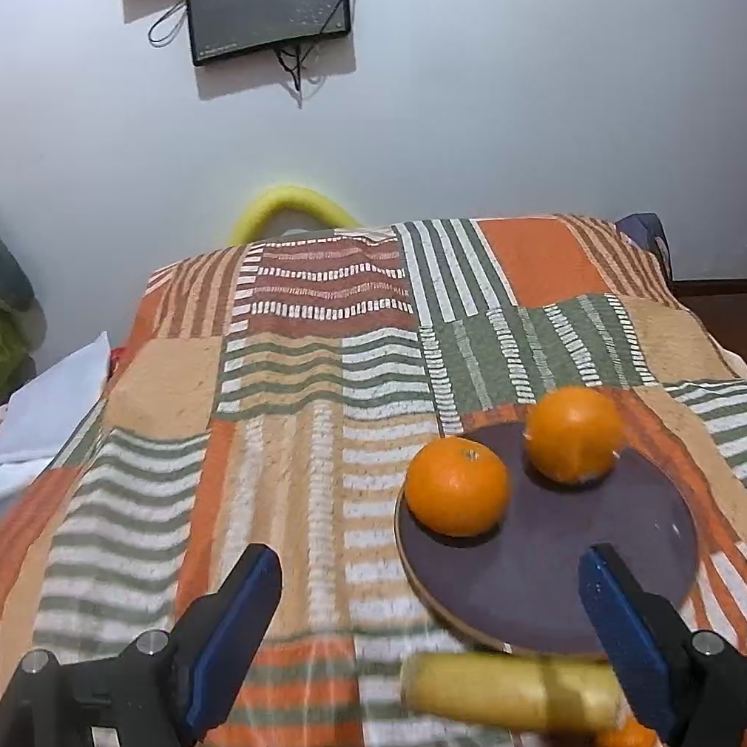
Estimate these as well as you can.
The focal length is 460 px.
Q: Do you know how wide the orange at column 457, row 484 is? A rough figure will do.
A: That'd be about 6 cm.
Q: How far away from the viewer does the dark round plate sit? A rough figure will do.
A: Depth: 24 cm.
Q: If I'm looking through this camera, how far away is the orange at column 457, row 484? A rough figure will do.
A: About 25 cm from the camera.
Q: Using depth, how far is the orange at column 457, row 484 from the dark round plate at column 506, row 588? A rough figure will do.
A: Roughly 7 cm in a straight line.
